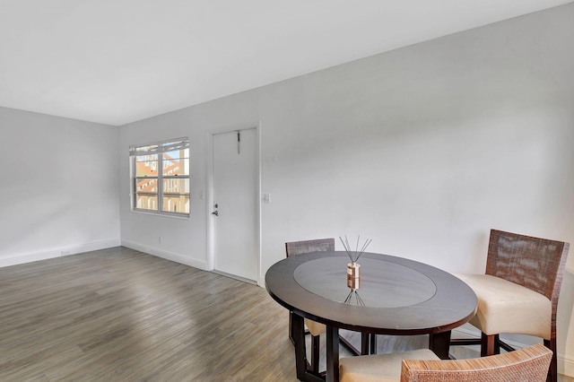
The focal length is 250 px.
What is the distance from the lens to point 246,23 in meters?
1.88

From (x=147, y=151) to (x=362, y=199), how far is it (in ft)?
13.7

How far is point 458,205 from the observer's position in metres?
2.03

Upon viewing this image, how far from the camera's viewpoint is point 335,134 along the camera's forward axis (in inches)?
101

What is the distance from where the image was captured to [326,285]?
1.36 meters

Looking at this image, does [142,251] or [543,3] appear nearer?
[543,3]

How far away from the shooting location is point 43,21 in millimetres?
1840

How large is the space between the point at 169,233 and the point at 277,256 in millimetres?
2325

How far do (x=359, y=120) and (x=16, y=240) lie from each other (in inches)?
220

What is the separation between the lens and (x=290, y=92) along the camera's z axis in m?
2.88

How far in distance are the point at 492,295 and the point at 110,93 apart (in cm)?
448

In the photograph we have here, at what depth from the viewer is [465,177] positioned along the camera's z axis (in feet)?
6.57

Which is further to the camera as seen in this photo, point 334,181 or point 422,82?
point 334,181

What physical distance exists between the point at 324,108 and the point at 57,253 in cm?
525

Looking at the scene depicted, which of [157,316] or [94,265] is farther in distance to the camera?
[94,265]

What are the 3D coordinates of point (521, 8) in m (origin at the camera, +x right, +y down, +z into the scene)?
(1.65, -1.29, 1.74)

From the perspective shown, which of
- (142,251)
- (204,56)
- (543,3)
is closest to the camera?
(543,3)

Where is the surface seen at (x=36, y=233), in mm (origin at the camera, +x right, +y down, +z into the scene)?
(-4295, 730, 4242)

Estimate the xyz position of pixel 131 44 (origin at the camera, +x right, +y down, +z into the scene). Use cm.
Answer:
(-135, -127, 214)

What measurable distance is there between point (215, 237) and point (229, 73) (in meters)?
2.27

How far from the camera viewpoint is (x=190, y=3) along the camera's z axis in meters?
1.66

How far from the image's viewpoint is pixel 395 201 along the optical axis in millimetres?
2283

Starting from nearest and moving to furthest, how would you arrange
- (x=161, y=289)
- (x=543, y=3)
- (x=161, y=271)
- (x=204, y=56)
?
(x=543, y=3) < (x=204, y=56) < (x=161, y=289) < (x=161, y=271)
